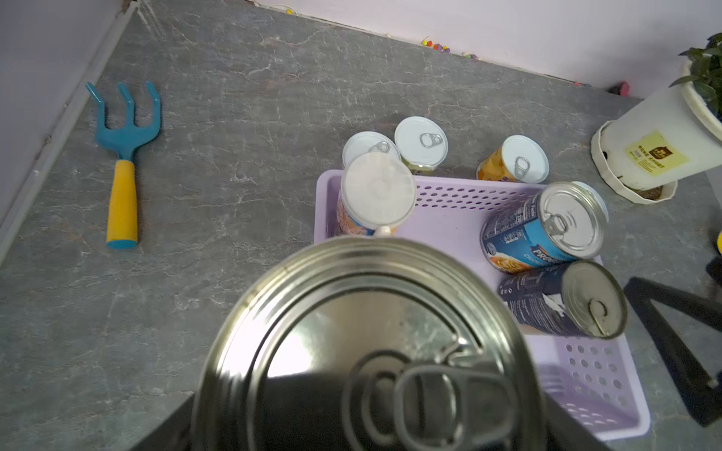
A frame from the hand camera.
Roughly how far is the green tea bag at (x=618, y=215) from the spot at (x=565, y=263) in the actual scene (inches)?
Not in the image

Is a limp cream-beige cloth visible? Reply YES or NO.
NO

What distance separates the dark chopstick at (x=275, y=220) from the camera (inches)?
No dark chopstick in this image

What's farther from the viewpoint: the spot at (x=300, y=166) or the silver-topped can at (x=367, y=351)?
spot at (x=300, y=166)

